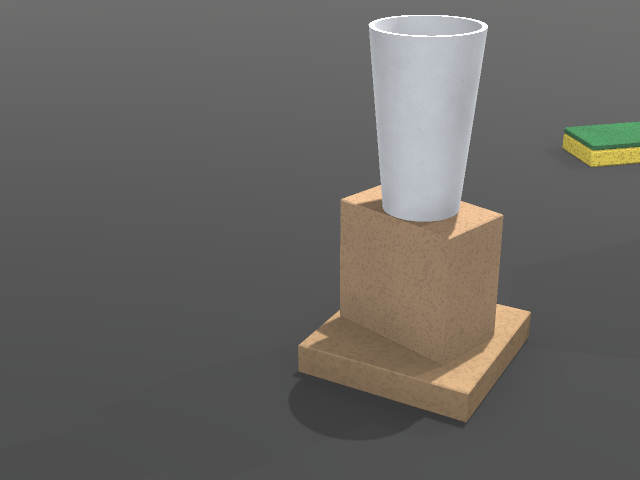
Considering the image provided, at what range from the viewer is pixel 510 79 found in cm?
127.5

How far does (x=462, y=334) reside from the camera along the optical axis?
550 mm

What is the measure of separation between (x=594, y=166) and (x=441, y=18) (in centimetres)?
45.0

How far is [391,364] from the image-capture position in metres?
0.547

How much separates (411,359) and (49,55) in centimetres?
107.6

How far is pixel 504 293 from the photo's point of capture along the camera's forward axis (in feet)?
2.215

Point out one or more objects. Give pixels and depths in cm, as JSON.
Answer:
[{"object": "box", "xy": [420, 275], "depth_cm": 53.6}]

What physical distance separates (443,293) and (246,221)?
31.6 centimetres

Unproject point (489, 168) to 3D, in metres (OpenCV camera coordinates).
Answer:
(0.173, -0.073, 0.931)

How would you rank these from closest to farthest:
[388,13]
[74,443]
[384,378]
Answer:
[74,443]
[384,378]
[388,13]

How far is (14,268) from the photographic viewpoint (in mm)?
722

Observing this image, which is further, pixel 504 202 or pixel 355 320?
pixel 504 202

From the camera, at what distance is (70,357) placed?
596mm

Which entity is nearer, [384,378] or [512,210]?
[384,378]

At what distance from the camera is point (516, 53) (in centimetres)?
142.9

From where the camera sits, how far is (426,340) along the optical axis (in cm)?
54.8

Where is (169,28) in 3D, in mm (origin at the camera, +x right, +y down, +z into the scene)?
(-271, -381, 1642)

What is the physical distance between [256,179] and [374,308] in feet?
1.186
